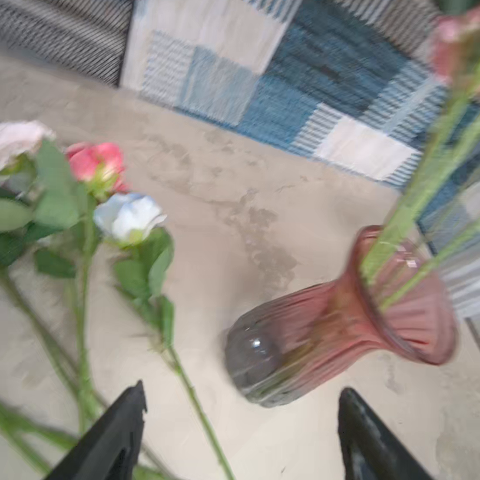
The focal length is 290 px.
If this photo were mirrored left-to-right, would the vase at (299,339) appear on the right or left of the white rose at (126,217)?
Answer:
left
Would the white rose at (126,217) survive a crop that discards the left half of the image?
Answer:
no
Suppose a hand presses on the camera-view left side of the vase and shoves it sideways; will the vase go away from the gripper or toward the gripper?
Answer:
away from the gripper
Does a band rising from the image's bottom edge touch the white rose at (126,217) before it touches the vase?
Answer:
no
